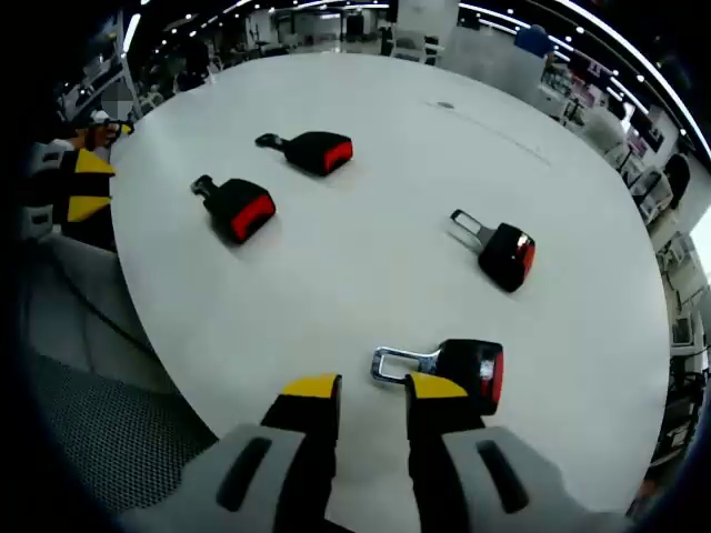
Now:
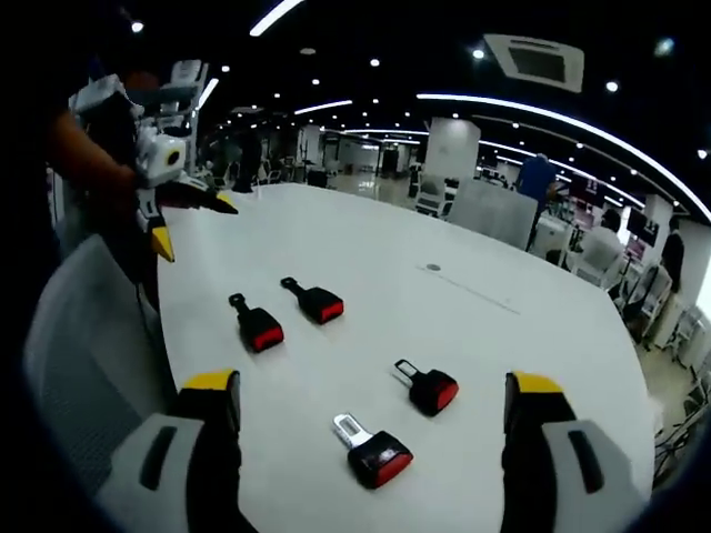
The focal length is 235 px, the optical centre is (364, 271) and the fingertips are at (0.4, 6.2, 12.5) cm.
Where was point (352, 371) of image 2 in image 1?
[389, 227]
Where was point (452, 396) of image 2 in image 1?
[531, 262]
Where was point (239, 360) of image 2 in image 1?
[218, 261]
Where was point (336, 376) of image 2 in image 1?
[366, 240]
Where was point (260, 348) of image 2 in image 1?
[243, 235]
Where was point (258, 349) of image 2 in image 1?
[240, 238]
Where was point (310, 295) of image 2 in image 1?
[302, 141]
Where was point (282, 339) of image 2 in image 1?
[274, 210]
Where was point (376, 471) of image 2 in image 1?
[488, 393]
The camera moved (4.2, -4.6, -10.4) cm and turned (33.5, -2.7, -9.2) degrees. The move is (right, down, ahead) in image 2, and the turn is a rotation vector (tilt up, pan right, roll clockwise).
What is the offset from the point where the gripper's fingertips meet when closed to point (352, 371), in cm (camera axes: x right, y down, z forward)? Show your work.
Match in image 1: (389, 227)
Lens distortion: small
Corrected for the turn = (389, 227) rotated by (-33.5, 2.7, 9.2) degrees = (398, 376)
Disparity in x = 398 − 352 = 46 px
Pixels from centre = 398 − 364 = 34 px
Depth = (focal length × move right − pixels from centre × move ahead) ÷ disparity = (235 × 4.2 − 34 × (-10.4)) ÷ 46 = (987 − (-353.6)) ÷ 46 = 1340.6 ÷ 46 = 29.1 cm
Right of the camera ≈ -1.5 cm
Down from the camera ≈ 13.3 cm
Offset = (right, down, depth) − fingertips = (-1.5, 13.3, 29.1) − (0.4, 6.2, 12.5) = (-1.9, 7.1, 16.6) cm
If I closed now, would that point be between the fingertips? no
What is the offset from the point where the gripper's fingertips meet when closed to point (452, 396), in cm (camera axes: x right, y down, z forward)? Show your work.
Match in image 1: (531, 262)
Lens distortion: too large to triangulate
Depth ≈ 23.7 cm
Right of the camera ≈ 10.6 cm
Down from the camera ≈ 15.0 cm
Offset = (right, down, depth) − fingertips = (10.6, 15.0, 23.7) − (0.4, 6.2, 12.5) = (10.2, 8.8, 11.2) cm
If I closed now, would that point be between the fingertips? no
